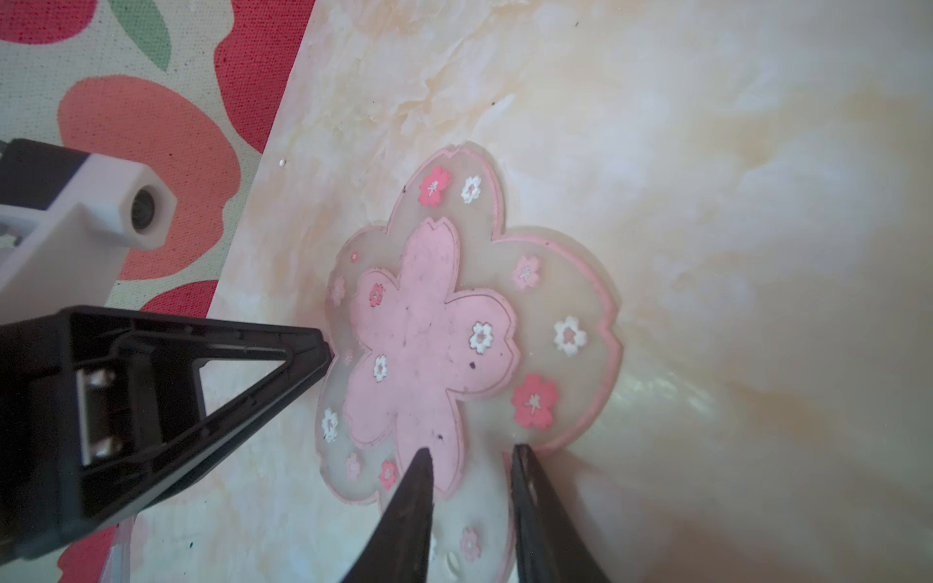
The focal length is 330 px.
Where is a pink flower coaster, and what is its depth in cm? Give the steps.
Pixel: (474, 317)
Edges: (375, 500), (527, 230)
Span in pixels = sqrt((527 - 375)^2 + (500 - 230)^2) = 310 px
Real span: about 12.0 cm
Distance from the camera = focal length * real span / span in pixels = 330 * 12.0 / 310 = 12.8 cm
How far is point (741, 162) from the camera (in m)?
0.077
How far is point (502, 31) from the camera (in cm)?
13.6
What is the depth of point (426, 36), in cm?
17.2
